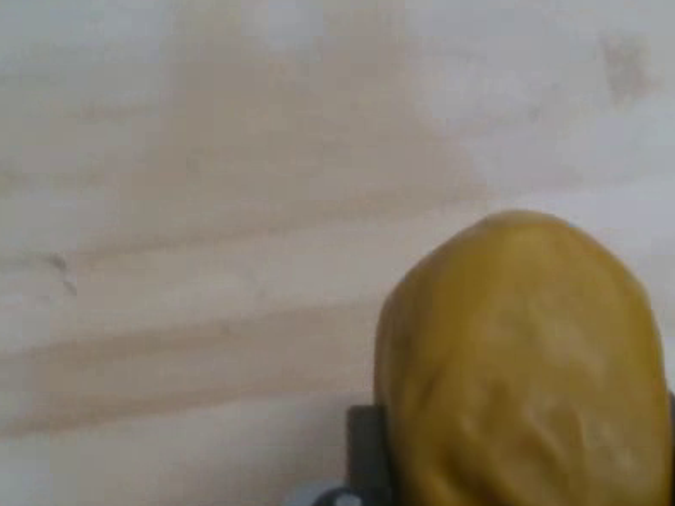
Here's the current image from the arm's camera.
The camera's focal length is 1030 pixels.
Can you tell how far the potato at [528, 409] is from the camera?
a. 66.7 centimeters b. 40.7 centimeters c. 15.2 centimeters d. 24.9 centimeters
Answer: c
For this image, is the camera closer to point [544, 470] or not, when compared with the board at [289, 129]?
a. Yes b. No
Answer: a
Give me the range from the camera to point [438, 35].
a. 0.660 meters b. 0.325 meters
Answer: b
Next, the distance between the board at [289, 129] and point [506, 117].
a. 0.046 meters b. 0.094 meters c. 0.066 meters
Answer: c
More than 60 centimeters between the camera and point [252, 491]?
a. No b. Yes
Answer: a
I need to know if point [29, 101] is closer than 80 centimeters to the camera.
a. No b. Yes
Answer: b
